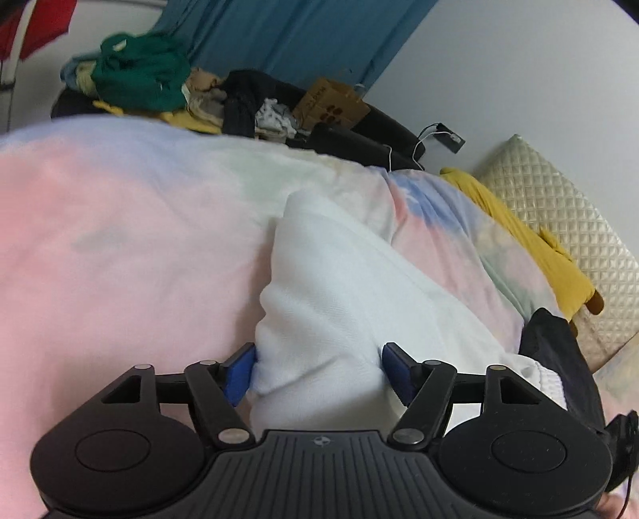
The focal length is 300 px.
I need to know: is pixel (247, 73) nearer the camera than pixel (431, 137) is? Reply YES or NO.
YES
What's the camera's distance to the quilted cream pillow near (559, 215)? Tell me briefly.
Roughly 1.017 m.
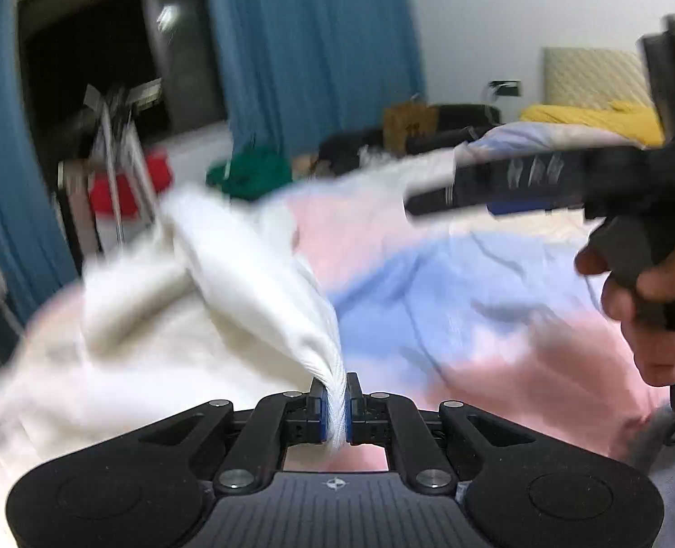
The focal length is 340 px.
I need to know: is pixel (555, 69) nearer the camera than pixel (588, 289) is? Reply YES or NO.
NO
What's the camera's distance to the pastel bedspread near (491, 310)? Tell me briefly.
Roughly 0.336 m.
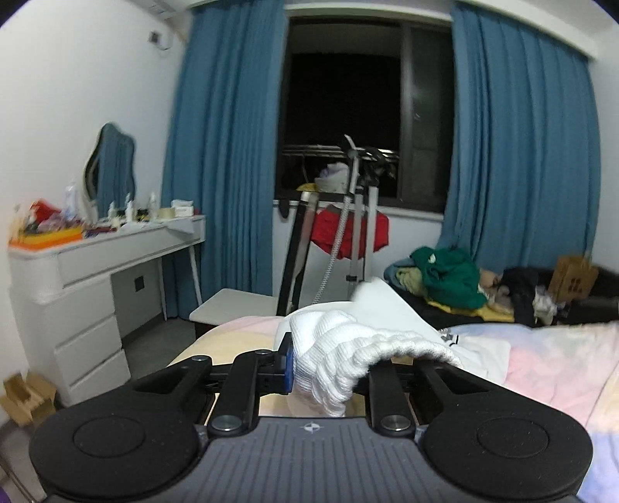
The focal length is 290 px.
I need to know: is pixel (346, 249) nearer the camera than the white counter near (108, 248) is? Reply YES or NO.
NO
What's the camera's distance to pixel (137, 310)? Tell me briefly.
Roughly 1.729 m.
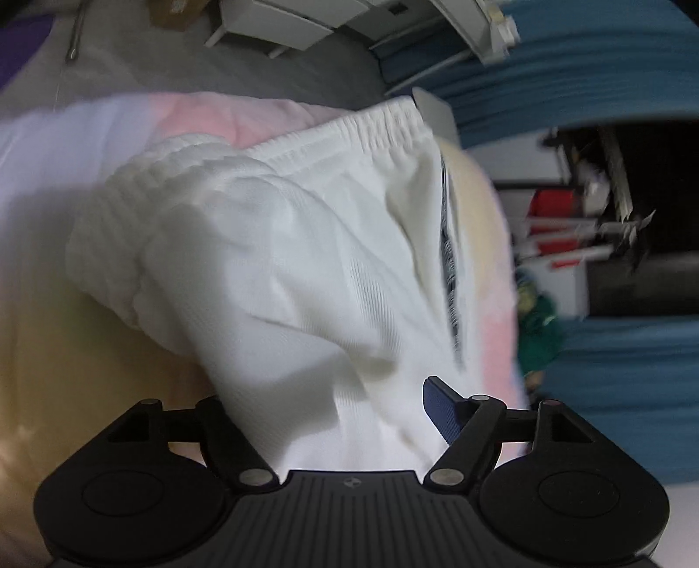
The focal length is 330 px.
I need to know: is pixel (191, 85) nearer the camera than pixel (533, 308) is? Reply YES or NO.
YES
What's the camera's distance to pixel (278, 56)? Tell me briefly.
Roughly 1.079 m.
